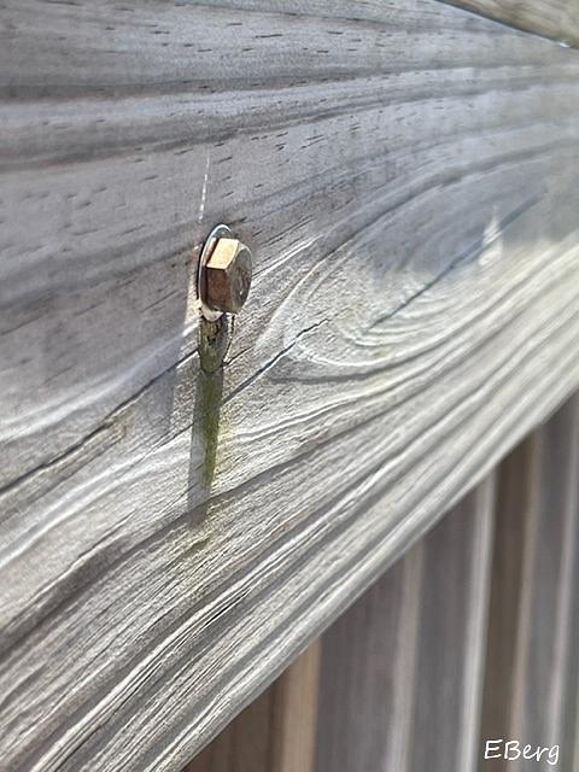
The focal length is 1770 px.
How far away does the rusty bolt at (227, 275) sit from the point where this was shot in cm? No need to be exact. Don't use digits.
Forty-four centimetres.

